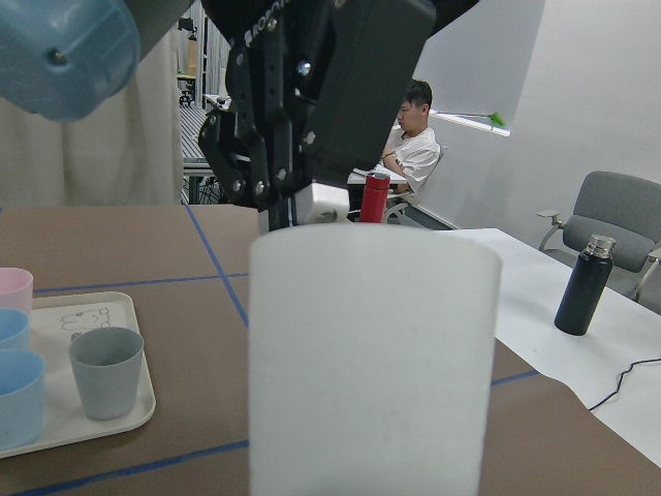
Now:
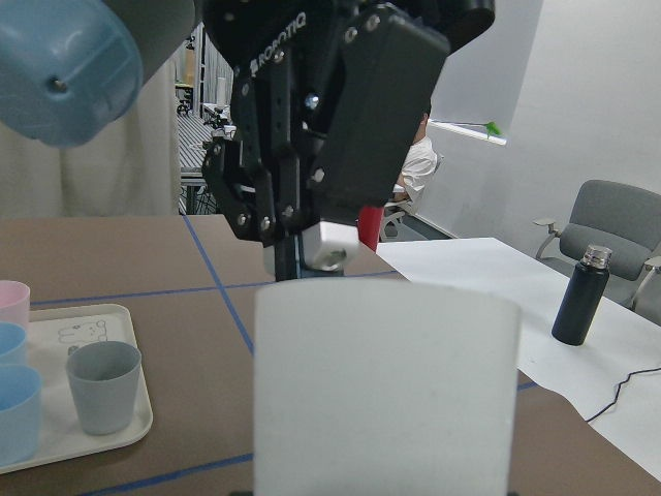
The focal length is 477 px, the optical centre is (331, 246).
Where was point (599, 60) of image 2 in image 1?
[604, 50]
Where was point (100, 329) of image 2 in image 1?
[103, 316]
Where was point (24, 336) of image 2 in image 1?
[27, 322]
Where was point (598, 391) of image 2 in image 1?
[600, 380]
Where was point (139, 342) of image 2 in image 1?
[142, 329]
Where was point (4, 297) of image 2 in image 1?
[7, 283]
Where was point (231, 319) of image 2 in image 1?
[234, 307]
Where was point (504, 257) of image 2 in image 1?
[507, 248]
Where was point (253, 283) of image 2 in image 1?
hidden
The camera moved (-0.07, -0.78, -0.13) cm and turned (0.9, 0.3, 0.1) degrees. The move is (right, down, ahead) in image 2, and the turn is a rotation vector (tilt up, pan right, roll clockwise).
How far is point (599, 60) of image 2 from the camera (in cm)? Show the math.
Same point in image 1: (604, 50)
Lens distortion: small
With the camera's turn undone = (604, 50) rotated by (-0.9, -0.3, -0.1) degrees = (599, 59)
Parallax in y = 59 − 60 = -1 px, too small to triangulate
Depth ≈ 259.7 cm
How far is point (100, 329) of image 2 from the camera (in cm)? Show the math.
Same point in image 1: (103, 316)
Lens distortion: small
With the camera's turn undone = (103, 316) rotated by (-0.9, -0.3, -0.1) degrees = (99, 324)
Parallax in y = 324 − 329 = -5 px, too small to triangulate
Depth ≈ 72.4 cm
